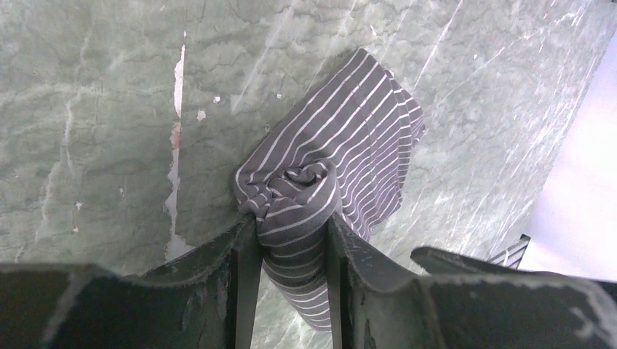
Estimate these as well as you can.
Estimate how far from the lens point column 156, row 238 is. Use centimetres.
12.8 cm.

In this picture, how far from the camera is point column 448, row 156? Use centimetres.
26.3 cm.

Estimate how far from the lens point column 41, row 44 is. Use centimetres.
8.7 cm.

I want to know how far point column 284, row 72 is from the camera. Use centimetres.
13.7 cm.

